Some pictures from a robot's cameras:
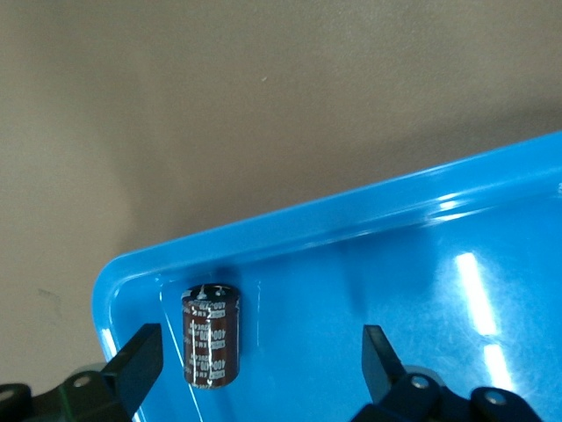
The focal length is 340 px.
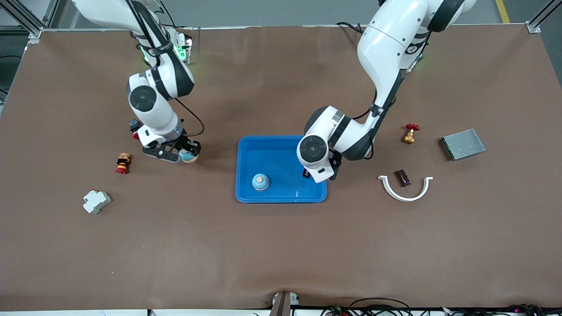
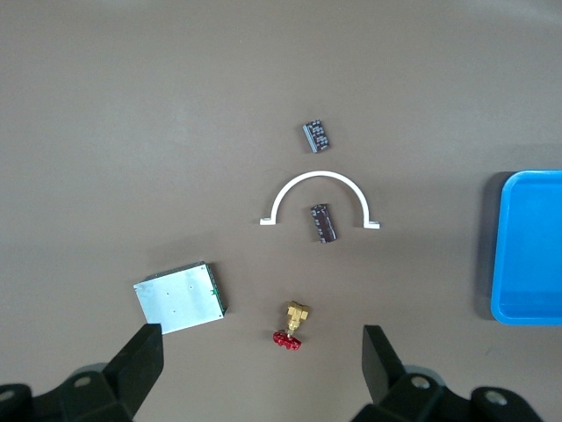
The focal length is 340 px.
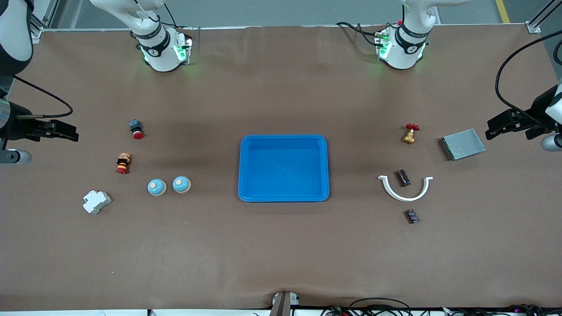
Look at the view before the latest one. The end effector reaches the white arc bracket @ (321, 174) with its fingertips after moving three inches to the right, four inches up and sixteen inches forward.
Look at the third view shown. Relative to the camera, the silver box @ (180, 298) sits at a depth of twenty-three inches.
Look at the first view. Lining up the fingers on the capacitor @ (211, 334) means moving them one inch to the left and zero inches up.
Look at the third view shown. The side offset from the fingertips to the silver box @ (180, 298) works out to six inches to the left.
